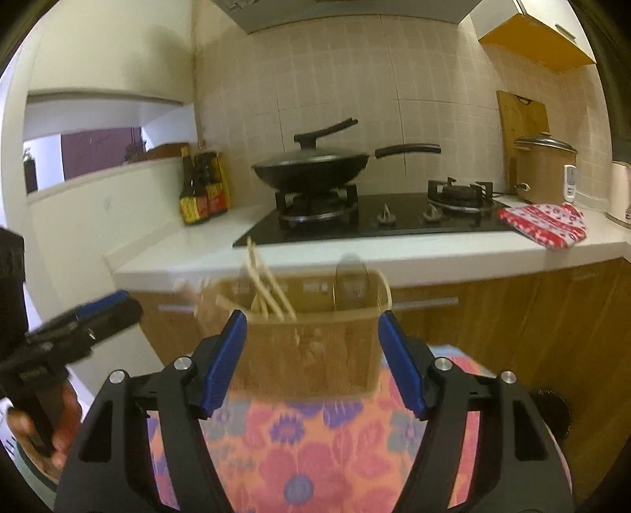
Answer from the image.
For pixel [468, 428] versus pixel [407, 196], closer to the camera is pixel [468, 428].
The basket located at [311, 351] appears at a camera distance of 21.7 cm.
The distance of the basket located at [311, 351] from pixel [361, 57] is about 97.0 cm.
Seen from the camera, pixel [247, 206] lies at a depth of 93.8 cm.
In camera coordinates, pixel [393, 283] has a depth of 36.4 cm.
